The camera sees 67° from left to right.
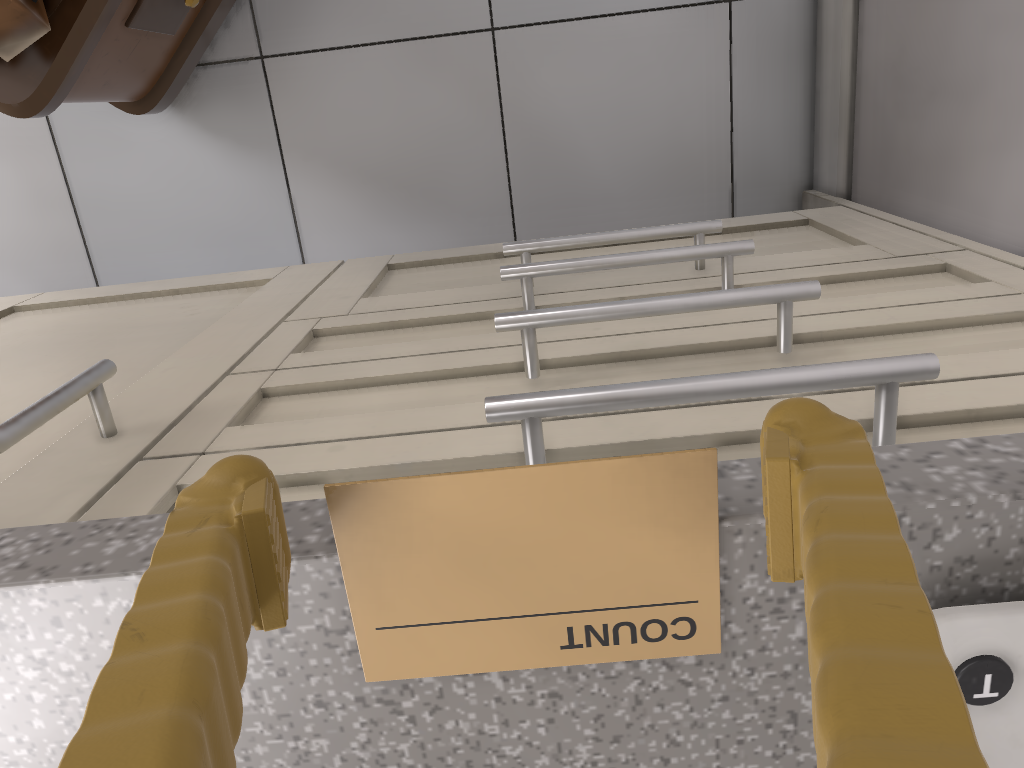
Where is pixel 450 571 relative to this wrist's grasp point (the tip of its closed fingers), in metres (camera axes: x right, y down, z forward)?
(-0.022, 0.028, 0.018)

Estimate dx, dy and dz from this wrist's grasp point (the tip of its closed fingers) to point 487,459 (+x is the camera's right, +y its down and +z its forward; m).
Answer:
(-0.015, 0.007, 0.170)

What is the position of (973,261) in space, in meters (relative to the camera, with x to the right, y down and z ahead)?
(0.382, -0.101, 0.645)

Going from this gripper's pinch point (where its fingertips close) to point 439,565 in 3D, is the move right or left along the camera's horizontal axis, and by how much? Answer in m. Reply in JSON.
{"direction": "left", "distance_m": 0.026}

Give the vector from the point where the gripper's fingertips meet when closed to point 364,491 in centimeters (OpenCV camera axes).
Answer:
(-4.8, 0.1, 0.8)

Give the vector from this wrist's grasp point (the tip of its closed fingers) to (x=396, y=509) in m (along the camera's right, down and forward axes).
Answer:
(-0.038, 0.007, 0.010)

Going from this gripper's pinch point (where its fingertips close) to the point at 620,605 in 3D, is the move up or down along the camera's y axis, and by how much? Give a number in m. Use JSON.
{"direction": "down", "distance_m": 0.040}

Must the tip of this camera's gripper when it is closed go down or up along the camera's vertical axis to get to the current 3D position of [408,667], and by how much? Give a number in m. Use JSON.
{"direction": "down", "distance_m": 0.064}

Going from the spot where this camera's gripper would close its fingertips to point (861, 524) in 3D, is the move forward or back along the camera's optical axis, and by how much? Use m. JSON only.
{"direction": "back", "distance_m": 0.081}

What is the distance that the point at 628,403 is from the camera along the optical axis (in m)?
0.347

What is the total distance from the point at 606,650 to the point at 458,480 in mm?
79

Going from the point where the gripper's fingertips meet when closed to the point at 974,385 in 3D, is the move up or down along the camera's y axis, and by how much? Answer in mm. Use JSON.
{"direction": "up", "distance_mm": 31}

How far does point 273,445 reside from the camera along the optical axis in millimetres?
444

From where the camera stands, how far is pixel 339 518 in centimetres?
24.3

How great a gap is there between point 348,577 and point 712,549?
0.116 metres

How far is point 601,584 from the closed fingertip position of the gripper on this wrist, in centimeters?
4.6

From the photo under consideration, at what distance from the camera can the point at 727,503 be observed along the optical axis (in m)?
0.252

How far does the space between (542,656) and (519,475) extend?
0.222 ft

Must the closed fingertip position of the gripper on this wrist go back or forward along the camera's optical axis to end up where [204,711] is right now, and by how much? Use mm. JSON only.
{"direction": "back", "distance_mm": 110}

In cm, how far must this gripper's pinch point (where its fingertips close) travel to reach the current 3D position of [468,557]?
3.2
